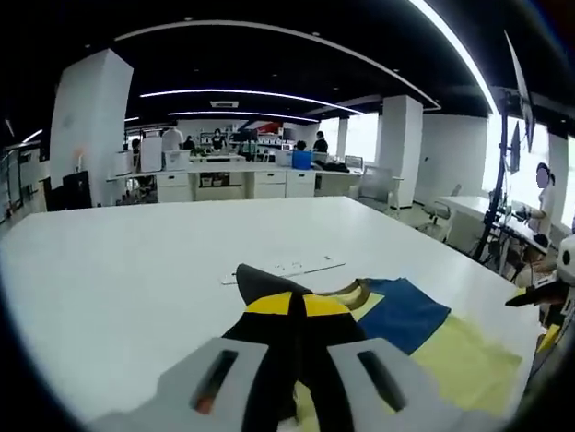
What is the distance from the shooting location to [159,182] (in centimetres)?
176.0

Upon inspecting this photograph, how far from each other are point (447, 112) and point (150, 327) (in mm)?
5830

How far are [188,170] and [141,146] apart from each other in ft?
2.155

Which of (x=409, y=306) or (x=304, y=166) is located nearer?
(x=409, y=306)

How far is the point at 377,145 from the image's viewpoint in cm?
484.6

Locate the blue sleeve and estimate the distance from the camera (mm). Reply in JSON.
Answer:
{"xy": [401, 318], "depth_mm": 266}

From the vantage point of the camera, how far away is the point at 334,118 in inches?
226.81

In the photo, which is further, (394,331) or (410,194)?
(410,194)

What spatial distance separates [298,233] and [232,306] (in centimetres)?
35.1

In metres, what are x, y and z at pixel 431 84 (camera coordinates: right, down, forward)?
(2.754, -2.516, 2.292)

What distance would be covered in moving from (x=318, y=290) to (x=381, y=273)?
0.169 m

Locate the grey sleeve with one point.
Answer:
(256, 280)

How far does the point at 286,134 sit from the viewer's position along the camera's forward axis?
5.259 metres

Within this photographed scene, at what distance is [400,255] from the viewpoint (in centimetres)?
49.1

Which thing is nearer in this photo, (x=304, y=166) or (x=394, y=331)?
(x=394, y=331)

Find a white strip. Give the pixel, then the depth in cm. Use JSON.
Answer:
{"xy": [299, 271], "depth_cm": 41.6}

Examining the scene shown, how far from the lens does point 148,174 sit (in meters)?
1.704

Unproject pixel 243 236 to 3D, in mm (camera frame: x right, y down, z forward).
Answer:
(-129, 61, 562)

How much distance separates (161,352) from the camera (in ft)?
0.587

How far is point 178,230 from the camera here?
21.86 inches
